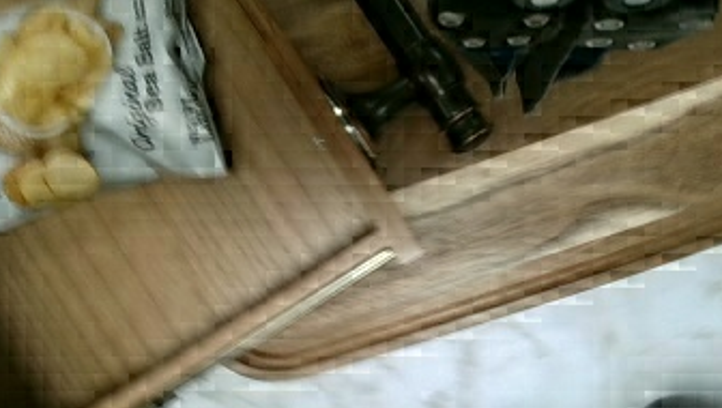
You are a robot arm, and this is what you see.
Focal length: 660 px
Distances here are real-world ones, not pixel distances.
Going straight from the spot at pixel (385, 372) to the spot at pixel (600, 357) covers 12.9 centimeters.
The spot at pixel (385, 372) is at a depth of 40.1 centimeters.
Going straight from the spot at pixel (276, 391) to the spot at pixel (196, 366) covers 11.3 centimeters.
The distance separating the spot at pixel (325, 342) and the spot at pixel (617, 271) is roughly 17.6 centimeters.
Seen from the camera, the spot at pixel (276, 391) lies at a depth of 40.6 centimeters.
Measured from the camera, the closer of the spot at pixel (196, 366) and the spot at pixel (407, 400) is the spot at pixel (196, 366).
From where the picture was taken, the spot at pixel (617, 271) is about 38.1 centimeters away.
